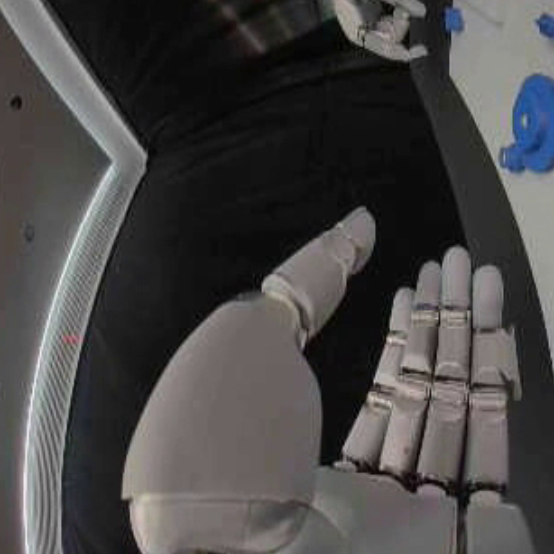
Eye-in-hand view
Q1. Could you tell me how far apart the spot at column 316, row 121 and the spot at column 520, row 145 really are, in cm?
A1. About 122.4 cm.

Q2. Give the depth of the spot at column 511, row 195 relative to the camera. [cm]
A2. About 16.1 cm.

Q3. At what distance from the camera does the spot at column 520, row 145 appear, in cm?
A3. About 11.9 cm.

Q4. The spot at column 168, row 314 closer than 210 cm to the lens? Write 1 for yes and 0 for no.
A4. 1

